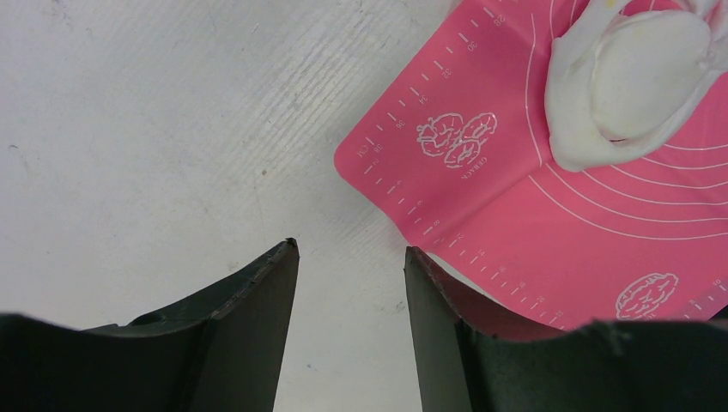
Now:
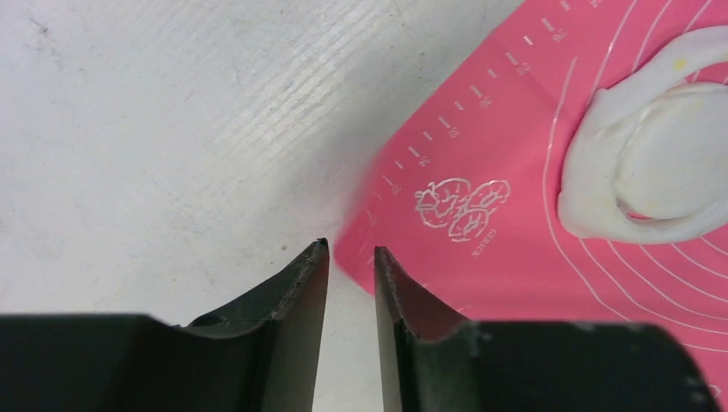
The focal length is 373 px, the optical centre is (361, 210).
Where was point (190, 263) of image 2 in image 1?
[186, 193]
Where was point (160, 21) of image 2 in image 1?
out of view
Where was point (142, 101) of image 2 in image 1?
[138, 52]
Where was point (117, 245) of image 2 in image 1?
[124, 182]
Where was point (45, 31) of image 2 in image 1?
out of view
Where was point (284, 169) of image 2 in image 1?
[258, 101]
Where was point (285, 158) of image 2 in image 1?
[258, 91]
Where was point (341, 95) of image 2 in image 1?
[298, 32]
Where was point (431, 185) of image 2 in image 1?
moved
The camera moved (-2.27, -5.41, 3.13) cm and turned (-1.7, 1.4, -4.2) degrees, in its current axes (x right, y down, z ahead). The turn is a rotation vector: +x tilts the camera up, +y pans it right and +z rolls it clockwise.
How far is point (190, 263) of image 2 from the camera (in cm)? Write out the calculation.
In image 1: (186, 193)
Lens distortion: small
Corrected for the turn = (186, 193) rotated by (1.7, -1.4, 4.2) degrees = (176, 168)
Parallax in y = 168 - 263 = -95 px
Pixels from centre = 168 - 210 = -42 px
Depth = (focal length * move down - pixels from centre * move ahead) / parallax = (373 * (-5.41) - (-42) * 3.13) / (-95) = (-2017.93 - (-131.46)) / (-95) = -1886.47 / (-95) = 19.9 cm
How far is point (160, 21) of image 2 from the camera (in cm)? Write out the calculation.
In image 1: out of view, so can't triangulate
Depth by eye: about 15.7 cm
